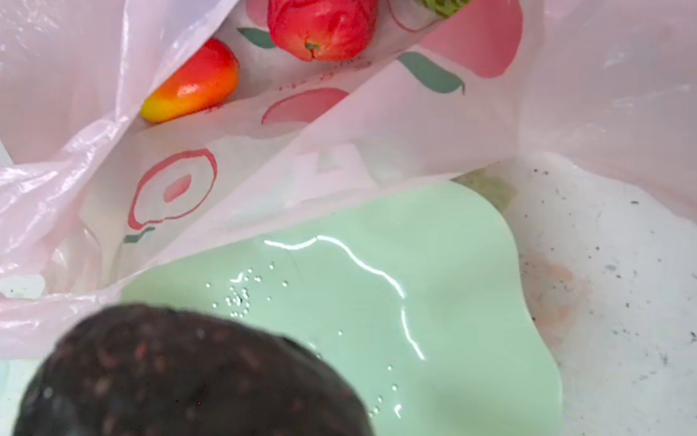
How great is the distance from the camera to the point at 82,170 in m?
0.188

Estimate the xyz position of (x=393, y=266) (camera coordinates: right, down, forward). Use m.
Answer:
(0.021, 0.025, 0.330)

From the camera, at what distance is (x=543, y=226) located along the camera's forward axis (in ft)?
1.121

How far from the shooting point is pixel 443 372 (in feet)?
1.053

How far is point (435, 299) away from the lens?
1.048 ft

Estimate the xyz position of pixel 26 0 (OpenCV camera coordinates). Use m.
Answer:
(-0.168, -0.108, 0.242)

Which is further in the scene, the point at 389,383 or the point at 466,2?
the point at 389,383

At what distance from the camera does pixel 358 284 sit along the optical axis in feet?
1.111

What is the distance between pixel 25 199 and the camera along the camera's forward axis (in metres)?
0.184

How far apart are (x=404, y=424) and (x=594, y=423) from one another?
0.304ft

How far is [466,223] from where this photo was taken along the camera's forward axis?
292mm

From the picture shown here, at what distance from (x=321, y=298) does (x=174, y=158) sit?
120mm

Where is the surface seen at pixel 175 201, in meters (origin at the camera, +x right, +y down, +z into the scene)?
(-0.089, -0.007, 0.265)

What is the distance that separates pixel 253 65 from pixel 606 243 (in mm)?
219

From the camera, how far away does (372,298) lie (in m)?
0.337

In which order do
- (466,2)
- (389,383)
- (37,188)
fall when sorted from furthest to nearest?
1. (389,383)
2. (466,2)
3. (37,188)

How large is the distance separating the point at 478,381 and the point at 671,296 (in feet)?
0.359

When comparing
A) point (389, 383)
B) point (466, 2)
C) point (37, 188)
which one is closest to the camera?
point (37, 188)

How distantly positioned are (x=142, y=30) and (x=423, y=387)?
9.53 inches

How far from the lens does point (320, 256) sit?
0.340 m

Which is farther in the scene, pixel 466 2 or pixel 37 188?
pixel 466 2

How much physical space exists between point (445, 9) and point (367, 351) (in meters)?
0.187
